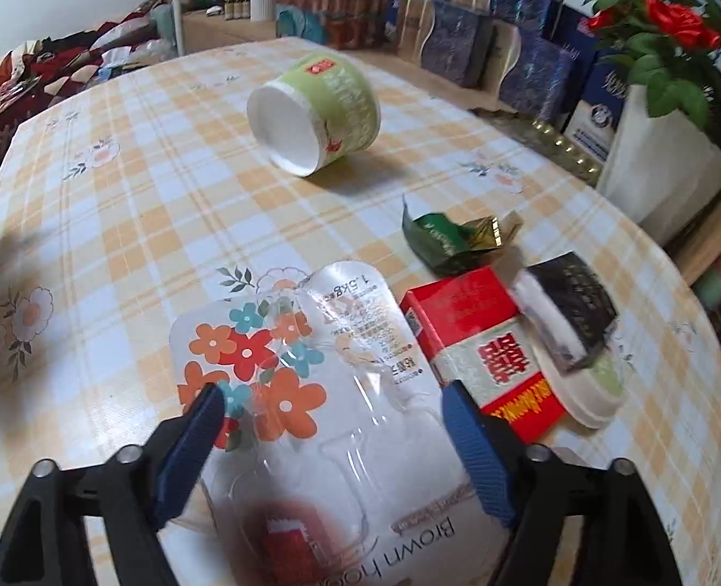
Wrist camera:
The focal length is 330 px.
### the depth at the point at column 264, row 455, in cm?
11.3 centimetres

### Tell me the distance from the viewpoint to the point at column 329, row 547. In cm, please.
9.5 centimetres

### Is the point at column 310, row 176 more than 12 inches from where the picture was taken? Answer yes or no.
No

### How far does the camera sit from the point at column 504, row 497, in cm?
6.4 centimetres

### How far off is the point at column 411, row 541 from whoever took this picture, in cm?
10.4 centimetres

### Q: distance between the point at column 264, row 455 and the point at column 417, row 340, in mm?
84 millimetres

